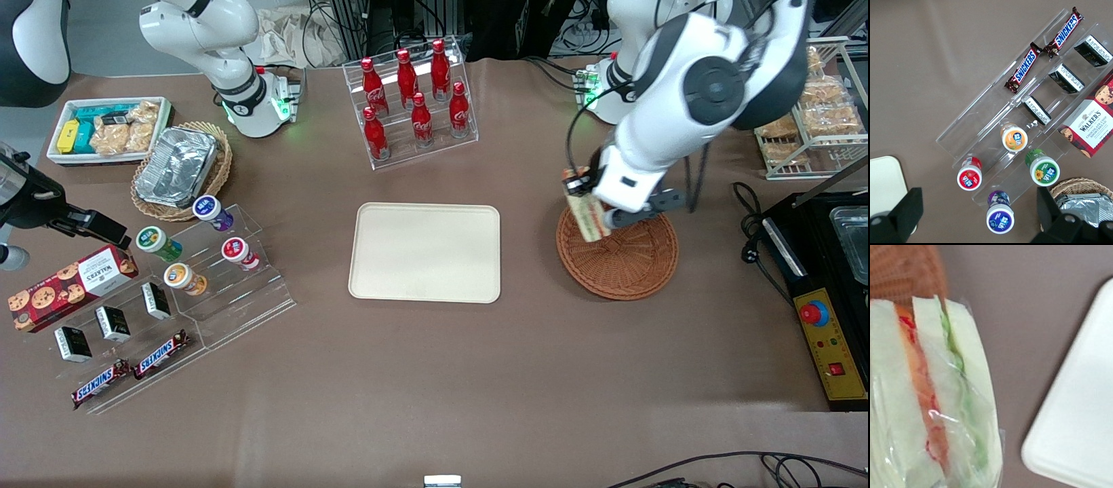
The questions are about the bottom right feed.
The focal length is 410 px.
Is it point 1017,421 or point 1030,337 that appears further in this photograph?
point 1017,421

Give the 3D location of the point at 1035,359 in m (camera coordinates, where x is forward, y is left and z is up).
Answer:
(0.486, -0.052, 0.008)

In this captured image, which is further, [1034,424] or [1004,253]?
[1034,424]

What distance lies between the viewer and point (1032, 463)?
0.521 m

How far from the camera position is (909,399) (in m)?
0.147

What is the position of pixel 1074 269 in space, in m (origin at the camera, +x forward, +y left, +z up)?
(0.456, -0.091, 0.105)

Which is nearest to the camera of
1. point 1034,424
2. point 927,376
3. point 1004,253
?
point 927,376

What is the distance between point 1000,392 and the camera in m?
0.498

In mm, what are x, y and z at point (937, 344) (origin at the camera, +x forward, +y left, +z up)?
(165, 22, 8)

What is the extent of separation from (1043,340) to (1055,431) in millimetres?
118

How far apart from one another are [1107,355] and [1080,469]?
6.16 inches

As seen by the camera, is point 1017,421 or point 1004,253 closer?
point 1004,253

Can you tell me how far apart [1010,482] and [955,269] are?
0.278 metres

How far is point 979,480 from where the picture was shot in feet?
0.458

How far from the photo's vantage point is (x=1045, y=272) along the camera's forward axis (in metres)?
0.456

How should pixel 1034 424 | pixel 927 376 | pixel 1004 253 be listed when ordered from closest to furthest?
pixel 927 376
pixel 1004 253
pixel 1034 424

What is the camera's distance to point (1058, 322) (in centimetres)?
47.3

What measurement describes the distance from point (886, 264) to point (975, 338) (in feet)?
0.976

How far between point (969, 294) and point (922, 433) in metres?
0.336

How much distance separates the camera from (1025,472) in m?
0.532

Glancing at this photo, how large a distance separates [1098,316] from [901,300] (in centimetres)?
22.0

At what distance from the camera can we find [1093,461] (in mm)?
526

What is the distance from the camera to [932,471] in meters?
0.135
